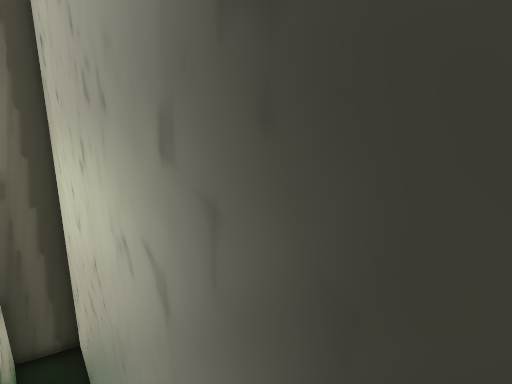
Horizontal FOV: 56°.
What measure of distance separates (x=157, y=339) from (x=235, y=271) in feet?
0.432

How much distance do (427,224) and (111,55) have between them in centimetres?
20.3

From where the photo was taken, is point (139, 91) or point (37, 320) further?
point (37, 320)

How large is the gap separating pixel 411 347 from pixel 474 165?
33 mm

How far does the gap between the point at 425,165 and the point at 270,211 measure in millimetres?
50

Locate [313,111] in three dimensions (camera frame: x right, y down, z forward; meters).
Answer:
(0.011, -0.015, 0.091)

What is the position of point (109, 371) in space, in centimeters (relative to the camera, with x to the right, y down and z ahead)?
(-14.5, 17.7, 48.0)

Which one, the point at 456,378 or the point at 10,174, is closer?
the point at 456,378

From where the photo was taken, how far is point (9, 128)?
611mm

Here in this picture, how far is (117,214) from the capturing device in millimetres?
293

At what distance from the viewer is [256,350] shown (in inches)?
5.33

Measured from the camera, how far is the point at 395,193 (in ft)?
0.246

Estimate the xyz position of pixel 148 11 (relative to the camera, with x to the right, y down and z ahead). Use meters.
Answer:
(-0.038, -0.063, 0.171)

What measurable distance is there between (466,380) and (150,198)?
166 millimetres

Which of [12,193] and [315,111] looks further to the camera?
[12,193]

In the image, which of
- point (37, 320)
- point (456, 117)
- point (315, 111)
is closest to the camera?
point (456, 117)

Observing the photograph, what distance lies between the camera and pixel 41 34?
1.694 feet

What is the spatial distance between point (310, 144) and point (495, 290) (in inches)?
1.71

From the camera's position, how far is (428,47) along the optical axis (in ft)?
0.212

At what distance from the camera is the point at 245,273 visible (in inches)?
5.24

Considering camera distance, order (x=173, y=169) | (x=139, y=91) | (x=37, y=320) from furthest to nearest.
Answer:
(x=37, y=320) → (x=139, y=91) → (x=173, y=169)

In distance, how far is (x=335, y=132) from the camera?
8.6 centimetres

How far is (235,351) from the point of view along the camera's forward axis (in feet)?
0.494
